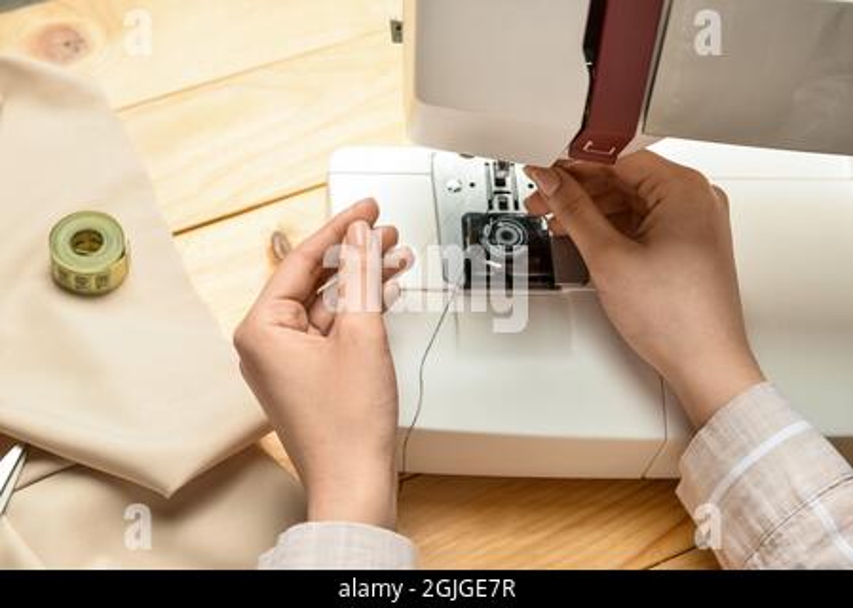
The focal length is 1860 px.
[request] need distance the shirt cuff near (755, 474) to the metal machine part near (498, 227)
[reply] ~8 inches.
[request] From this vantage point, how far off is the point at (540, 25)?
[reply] ~35 inches.
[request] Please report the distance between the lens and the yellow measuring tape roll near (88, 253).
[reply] ~42 inches.
